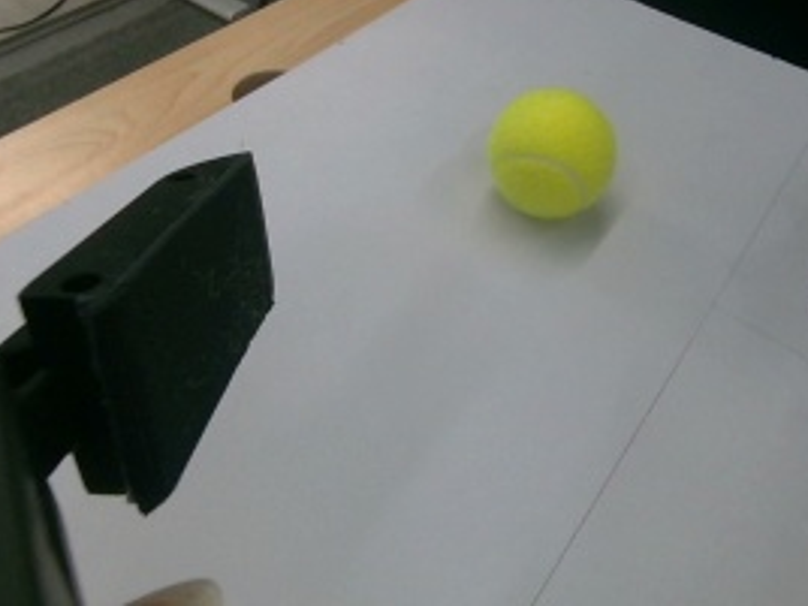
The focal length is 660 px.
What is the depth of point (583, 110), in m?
0.322
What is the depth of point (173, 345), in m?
0.074
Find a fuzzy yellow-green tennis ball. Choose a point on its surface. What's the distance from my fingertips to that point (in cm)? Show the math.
Where the fingertips would meet: pixel (531, 215), depth ≈ 10.8 cm
Fuzzy yellow-green tennis ball: pixel (553, 131), depth ≈ 31.3 cm
Forward = object depth − fingertip depth = 31.3 − 10.8 = 20.5 cm
Right of the fingertips ≈ 1.9 cm
Down from the fingertips ≈ -5.0 cm
Total distance = √(forward² + right² + down²) = √(20.5² + 1.9² + (-5.0)²) = 21.2 cm
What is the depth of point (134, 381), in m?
0.067
